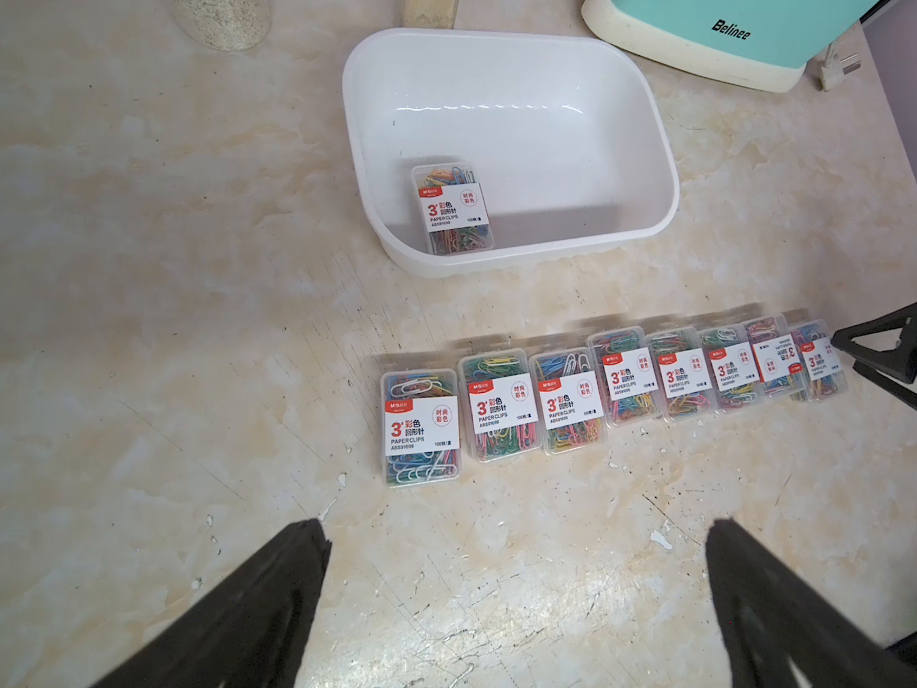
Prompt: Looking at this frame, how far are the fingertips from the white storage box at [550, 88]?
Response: approx 36.4 centimeters

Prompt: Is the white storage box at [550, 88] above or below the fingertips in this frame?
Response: above

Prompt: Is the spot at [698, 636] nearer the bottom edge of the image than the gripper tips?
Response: yes

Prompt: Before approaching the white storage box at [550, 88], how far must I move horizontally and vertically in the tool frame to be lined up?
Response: right 4.0 centimeters; up 9.1 centimeters

